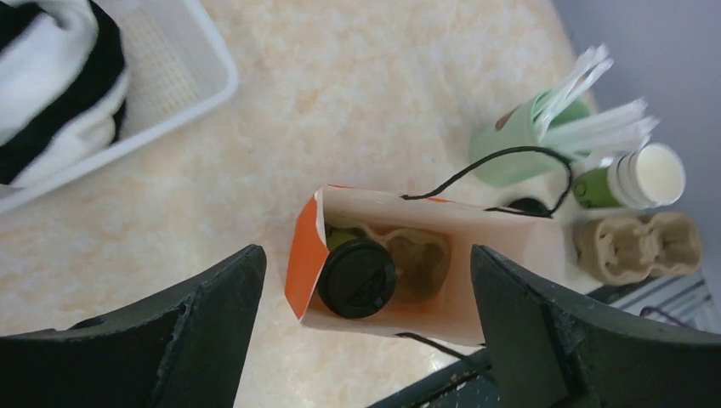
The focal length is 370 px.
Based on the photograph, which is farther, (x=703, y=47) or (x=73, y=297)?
(x=703, y=47)

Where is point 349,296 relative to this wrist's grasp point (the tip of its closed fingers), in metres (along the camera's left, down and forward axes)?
(0.018, 0.080, 0.247)

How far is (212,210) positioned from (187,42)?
0.228 meters

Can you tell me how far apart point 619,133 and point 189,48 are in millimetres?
561

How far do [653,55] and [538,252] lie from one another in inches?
22.16

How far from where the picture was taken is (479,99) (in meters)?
0.646

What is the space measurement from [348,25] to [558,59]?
41.7 centimetres

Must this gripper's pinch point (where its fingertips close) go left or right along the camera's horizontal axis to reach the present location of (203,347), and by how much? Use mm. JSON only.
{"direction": "left", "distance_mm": 41}

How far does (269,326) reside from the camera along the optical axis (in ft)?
1.636

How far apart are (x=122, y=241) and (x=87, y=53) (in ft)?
0.743

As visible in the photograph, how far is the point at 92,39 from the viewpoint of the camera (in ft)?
1.262

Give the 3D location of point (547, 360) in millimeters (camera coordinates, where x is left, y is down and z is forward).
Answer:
(-42, 37, 85)

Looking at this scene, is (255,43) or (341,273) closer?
(341,273)

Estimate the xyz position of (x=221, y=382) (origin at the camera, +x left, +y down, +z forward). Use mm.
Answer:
(42, 51, 105)

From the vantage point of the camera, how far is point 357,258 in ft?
1.285

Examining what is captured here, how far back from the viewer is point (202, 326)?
9.3cm

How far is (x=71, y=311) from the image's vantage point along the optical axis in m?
0.443

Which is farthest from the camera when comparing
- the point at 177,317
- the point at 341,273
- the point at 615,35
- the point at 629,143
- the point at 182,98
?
the point at 615,35

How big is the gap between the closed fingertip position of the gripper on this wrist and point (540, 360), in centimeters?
7.6

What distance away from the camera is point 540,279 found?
103 millimetres

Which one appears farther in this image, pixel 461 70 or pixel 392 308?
pixel 461 70

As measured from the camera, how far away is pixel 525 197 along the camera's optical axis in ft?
1.992

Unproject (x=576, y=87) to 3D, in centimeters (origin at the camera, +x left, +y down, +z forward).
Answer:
(-28.6, -16.0, 49.7)

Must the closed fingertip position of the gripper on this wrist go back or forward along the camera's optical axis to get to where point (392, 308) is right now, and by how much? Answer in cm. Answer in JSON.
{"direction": "forward", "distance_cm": 35.7}

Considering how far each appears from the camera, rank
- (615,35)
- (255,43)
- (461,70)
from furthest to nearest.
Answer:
1. (615,35)
2. (461,70)
3. (255,43)

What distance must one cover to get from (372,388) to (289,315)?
0.522 ft

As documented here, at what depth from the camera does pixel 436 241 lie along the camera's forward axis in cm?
53.1
